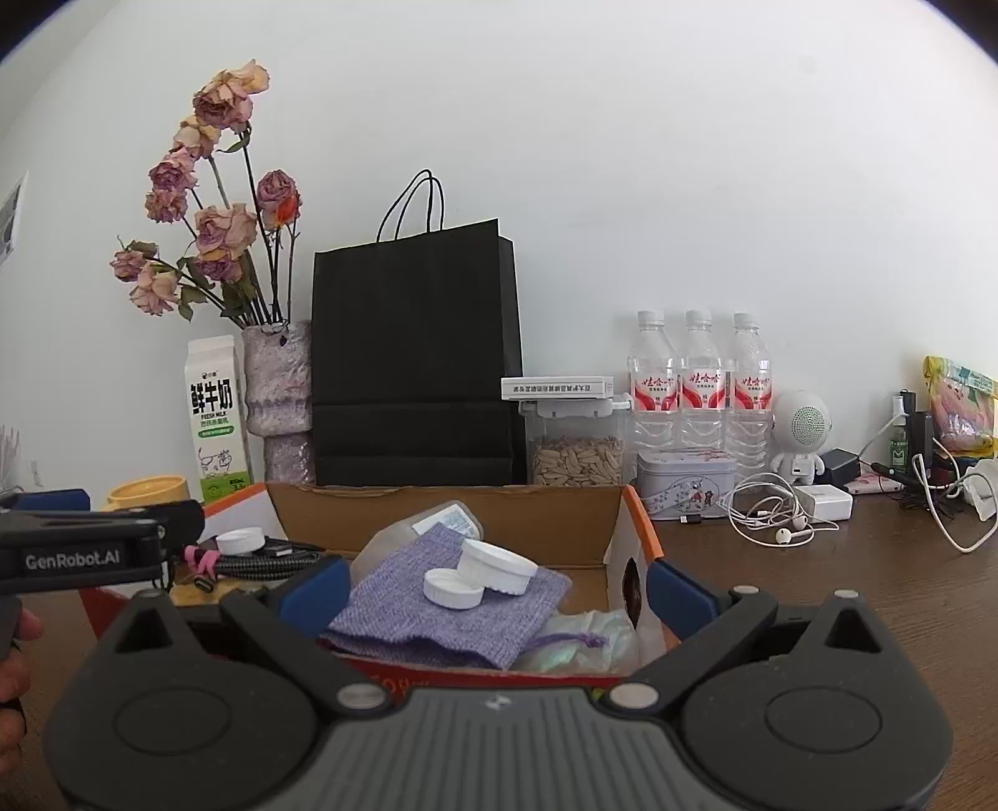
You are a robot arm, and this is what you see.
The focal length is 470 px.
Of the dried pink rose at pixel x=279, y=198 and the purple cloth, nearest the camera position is the purple cloth.
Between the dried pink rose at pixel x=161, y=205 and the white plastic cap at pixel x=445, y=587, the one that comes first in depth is the white plastic cap.
